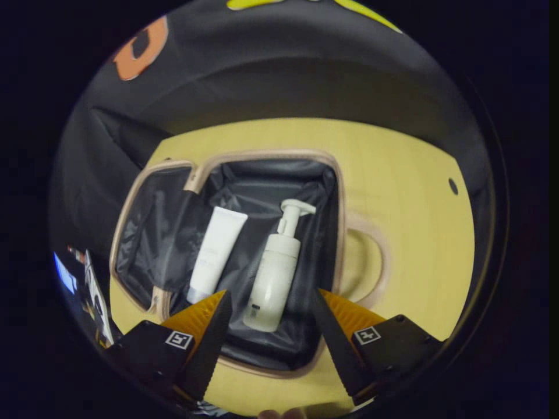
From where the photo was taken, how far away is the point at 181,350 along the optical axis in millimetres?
51

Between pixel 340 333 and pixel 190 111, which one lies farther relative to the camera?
pixel 190 111

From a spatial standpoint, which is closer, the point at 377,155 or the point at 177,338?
the point at 177,338

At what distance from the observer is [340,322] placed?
8.7 cm

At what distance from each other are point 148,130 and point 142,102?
0.395 feet

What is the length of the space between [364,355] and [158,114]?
2.242 ft

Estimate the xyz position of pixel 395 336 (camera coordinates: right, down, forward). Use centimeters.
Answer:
(5.7, 6.6, 5.8)

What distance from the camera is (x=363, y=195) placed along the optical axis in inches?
12.69

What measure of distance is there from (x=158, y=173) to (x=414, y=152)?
21.59 inches

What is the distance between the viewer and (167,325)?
7.6 cm

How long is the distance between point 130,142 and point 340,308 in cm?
72.4

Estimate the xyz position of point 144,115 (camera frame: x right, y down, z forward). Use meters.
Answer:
(-0.396, -0.340, 0.402)

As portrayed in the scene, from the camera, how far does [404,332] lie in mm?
59

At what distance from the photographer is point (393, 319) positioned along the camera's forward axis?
7.3cm

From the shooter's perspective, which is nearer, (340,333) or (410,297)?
(340,333)

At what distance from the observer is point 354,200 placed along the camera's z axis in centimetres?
31.9

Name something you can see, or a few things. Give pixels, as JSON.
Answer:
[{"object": "white tube", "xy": [216, 250]}]

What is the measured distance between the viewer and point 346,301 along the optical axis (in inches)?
4.40
